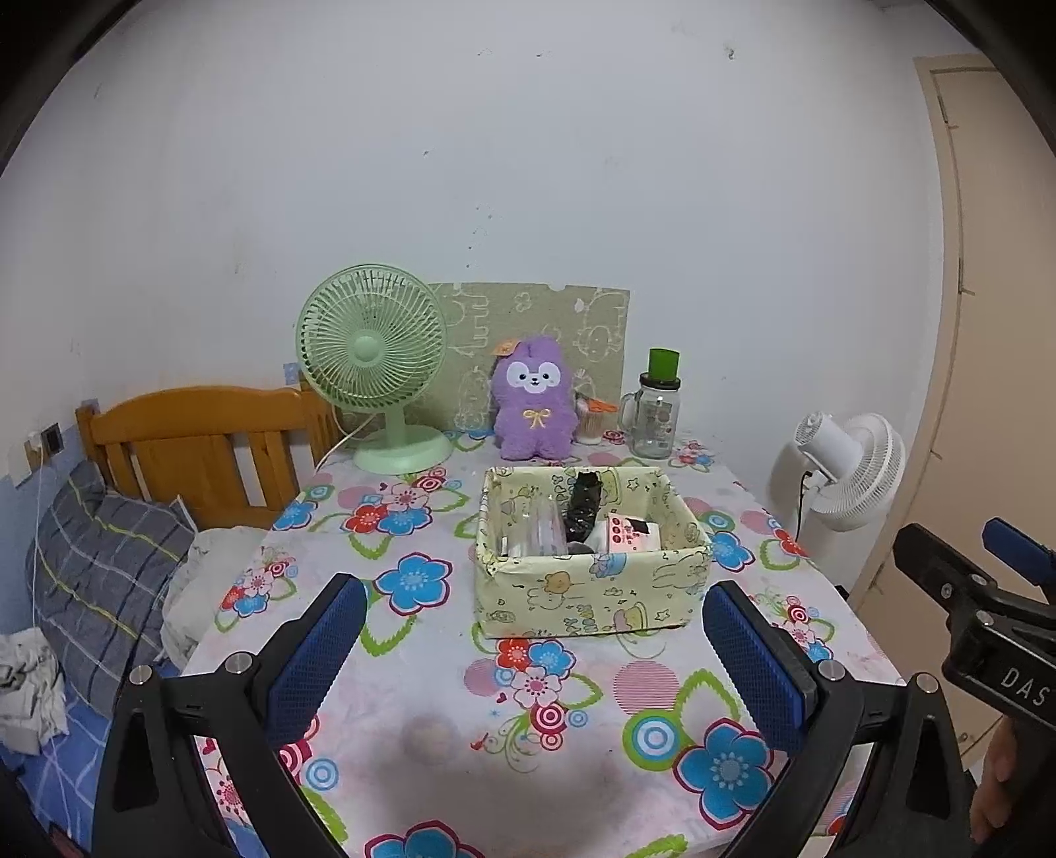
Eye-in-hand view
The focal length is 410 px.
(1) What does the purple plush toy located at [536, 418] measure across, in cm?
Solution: 12.8cm
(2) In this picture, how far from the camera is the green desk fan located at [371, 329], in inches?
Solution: 18.7in
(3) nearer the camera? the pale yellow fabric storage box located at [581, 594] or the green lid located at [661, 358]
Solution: The pale yellow fabric storage box
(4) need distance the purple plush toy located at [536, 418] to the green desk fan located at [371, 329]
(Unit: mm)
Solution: 295mm
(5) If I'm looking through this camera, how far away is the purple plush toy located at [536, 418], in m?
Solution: 0.651m
